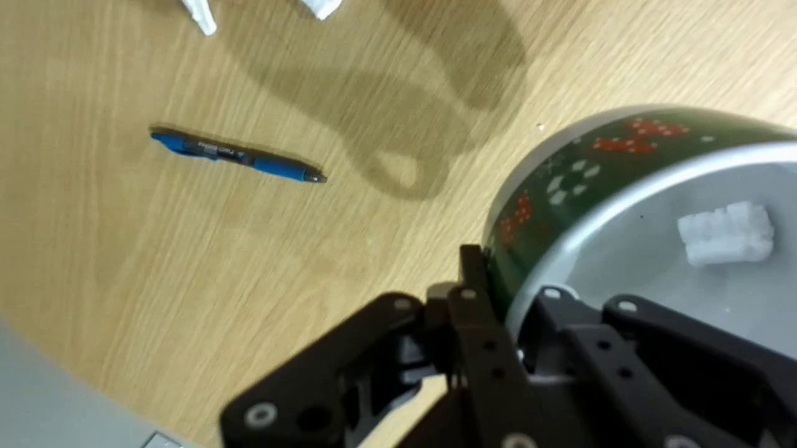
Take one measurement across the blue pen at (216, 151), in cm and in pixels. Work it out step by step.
True size ≈ 14.1 cm
Edge pixels: (150, 135), (326, 179)
Size in pixels = √((326 − 150)² + (179 − 135)²) = 181 px
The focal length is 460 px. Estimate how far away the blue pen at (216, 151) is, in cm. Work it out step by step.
Distance from the camera = focal length × true size ÷ size in pixels = 460 × 14.1 ÷ 181 = 35.8 cm
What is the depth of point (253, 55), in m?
0.301
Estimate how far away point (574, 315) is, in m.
0.117
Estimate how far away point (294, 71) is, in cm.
30.0
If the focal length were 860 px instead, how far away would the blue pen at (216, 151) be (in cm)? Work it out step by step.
Distance from the camera = focal length × true size ÷ size in pixels = 860 × 14.1 ÷ 181 = 67.0 cm
